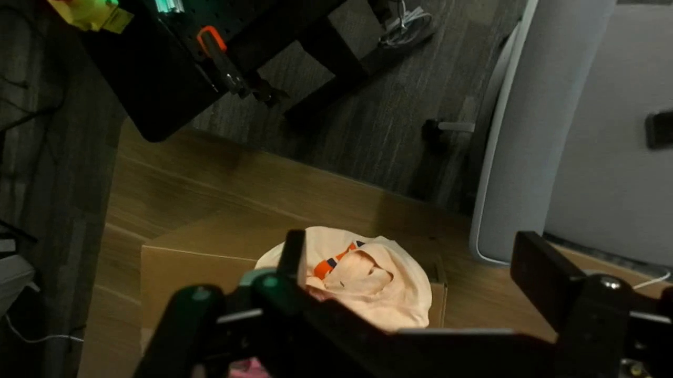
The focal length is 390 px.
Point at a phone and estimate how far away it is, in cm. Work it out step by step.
Location: (653, 121)
Edge pixels: (659, 112), (659, 148)
Apparent span = 148 - 112 = 36 px
Actual span ≈ 7.5 cm
Depth = focal length × actual span / apparent span = 390 × 7.5 / 36 = 81.2 cm
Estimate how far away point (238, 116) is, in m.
1.571
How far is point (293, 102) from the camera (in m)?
1.520
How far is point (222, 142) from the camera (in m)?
0.824
